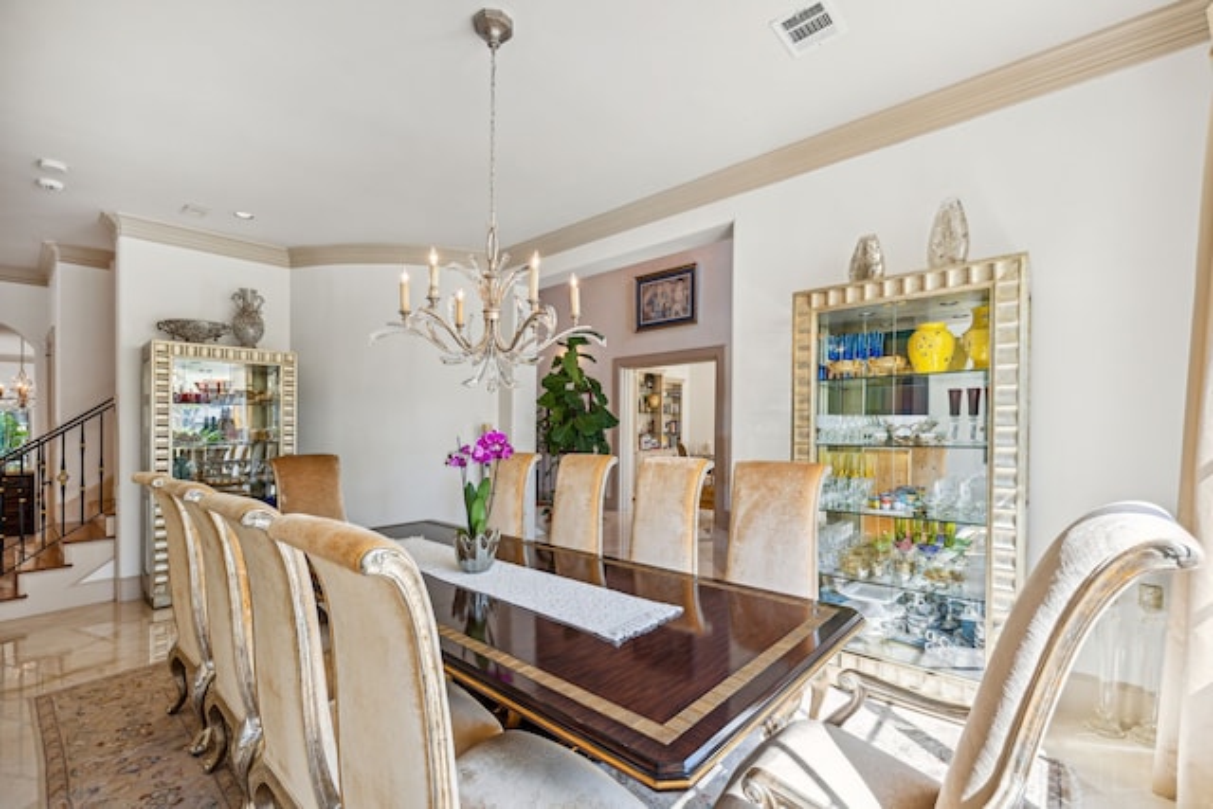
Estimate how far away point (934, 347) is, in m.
2.521
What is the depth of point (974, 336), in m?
2.398
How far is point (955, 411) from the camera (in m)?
2.473
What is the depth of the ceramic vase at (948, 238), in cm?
241.2
